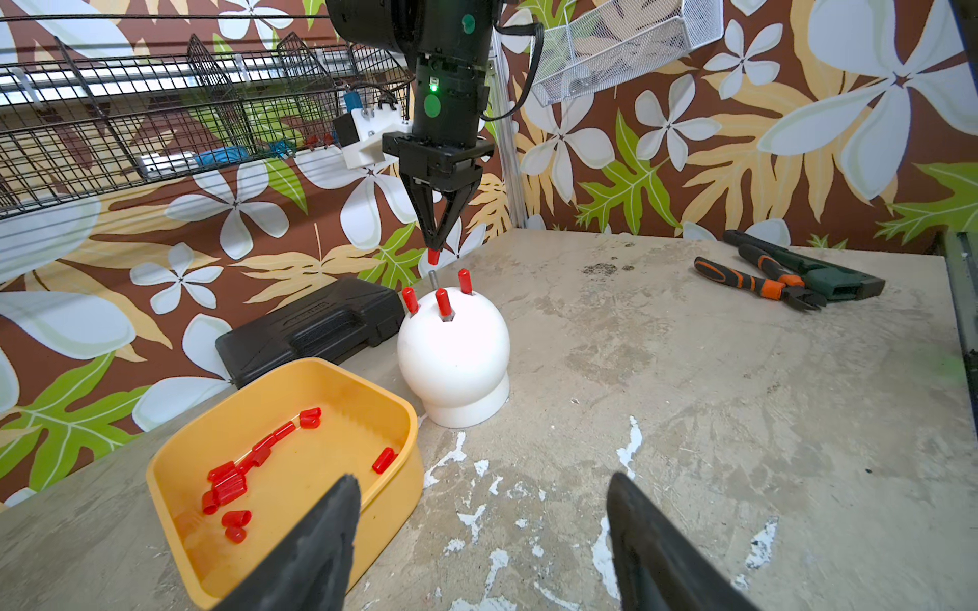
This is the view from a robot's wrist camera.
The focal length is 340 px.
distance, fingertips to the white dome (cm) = 22
